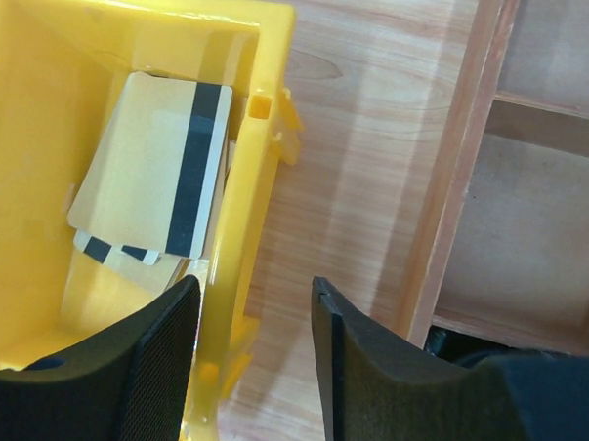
(1) Left or right: which lateral move takes the gripper away from the beige cards?
(A) left
(B) right
Solution: B
(2) Compared with the wooden compartment tray @ (458, 176), is the beige cards further right or left in the photo?
(A) left
(B) right
Solution: A
(3) Does a forward move of 0.03 m take the gripper's fingertips past the beige cards?
(A) Yes
(B) No
Solution: B
